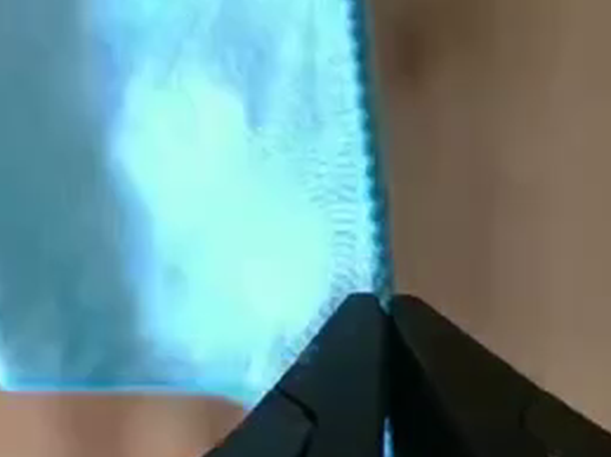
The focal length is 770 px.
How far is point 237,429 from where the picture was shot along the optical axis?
0.222ft

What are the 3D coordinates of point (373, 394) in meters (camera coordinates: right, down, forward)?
(0.007, 0.016, 0.074)

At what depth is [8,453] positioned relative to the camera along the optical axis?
1.168ft

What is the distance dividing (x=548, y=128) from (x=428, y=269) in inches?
2.98

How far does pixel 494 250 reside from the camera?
30.9cm

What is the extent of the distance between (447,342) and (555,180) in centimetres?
23.6

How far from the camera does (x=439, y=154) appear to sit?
0.318 meters

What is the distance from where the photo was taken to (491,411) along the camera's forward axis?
2.78 inches

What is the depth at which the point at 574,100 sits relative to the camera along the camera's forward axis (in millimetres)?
305

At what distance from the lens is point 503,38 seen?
1.031 ft

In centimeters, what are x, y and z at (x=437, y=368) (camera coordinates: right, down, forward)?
(1.4, 1.5, 8.1)

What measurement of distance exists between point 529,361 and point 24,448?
228mm

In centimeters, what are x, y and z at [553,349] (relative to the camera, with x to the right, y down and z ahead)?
(9.8, 4.8, 30.1)

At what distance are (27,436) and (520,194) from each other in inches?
9.63

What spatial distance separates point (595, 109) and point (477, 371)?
9.93 inches

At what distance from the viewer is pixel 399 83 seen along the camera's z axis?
324 millimetres

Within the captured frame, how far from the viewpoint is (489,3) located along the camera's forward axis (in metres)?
0.317
